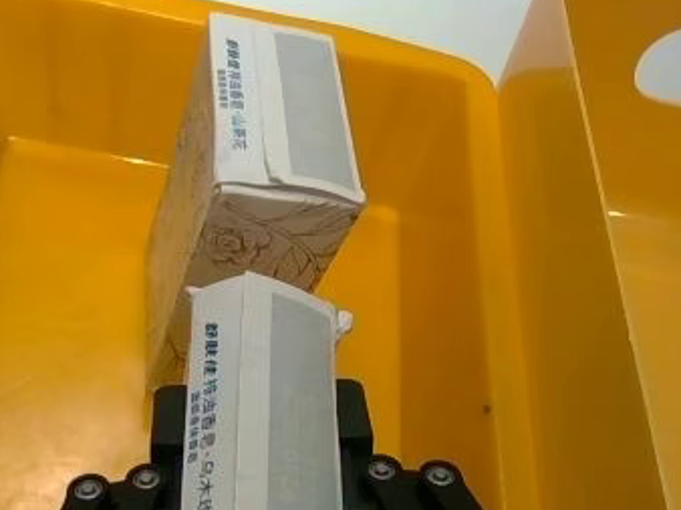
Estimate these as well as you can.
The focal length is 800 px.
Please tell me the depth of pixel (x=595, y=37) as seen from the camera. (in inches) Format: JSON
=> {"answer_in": 11.6}
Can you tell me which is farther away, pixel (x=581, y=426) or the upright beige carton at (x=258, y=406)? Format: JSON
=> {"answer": "pixel (x=581, y=426)"}
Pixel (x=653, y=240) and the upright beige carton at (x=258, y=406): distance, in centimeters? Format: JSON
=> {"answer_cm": 25.9}
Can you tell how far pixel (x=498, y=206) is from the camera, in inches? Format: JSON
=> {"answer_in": 9.6}
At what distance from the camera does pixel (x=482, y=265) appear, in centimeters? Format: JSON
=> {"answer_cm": 22.9}
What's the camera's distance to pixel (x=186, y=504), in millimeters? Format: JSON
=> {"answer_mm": 138}
